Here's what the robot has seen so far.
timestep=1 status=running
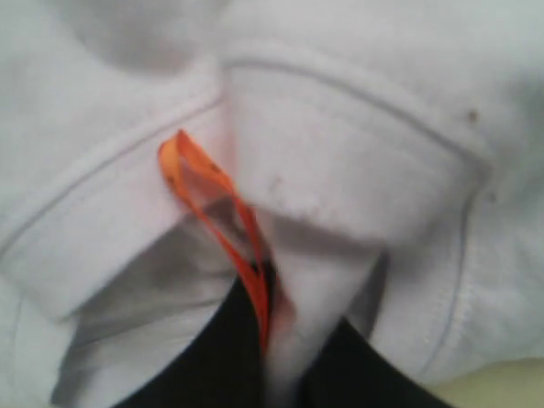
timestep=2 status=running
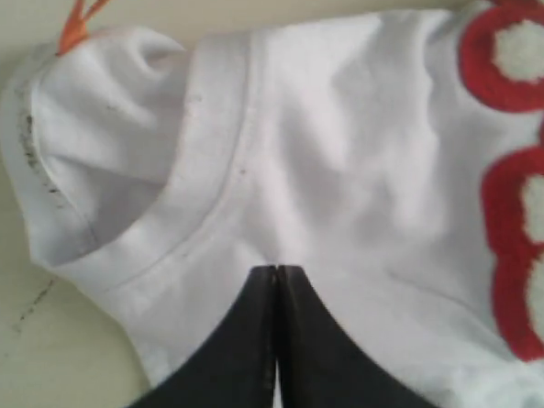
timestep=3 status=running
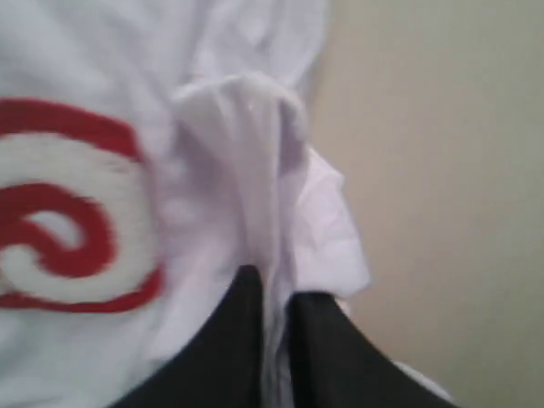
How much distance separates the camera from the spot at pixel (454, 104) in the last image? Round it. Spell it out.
fifteen centimetres
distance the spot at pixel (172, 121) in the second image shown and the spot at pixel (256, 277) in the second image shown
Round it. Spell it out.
eleven centimetres
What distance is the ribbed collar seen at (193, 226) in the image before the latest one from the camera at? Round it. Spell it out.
twenty centimetres
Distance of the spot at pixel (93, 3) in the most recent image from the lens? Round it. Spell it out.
fourteen centimetres
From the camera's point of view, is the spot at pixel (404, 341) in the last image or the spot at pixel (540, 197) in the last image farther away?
the spot at pixel (404, 341) in the last image
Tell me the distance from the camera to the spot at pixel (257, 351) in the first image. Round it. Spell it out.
eight centimetres
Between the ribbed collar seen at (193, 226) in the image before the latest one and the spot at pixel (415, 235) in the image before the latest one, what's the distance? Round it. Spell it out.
ten centimetres
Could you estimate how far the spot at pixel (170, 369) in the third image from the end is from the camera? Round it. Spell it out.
seven centimetres
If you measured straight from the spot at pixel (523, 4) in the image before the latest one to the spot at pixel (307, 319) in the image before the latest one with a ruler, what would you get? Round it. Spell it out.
eighteen centimetres
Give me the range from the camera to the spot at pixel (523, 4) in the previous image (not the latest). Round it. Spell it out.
twenty centimetres
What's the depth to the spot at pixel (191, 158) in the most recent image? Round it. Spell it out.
fifteen centimetres
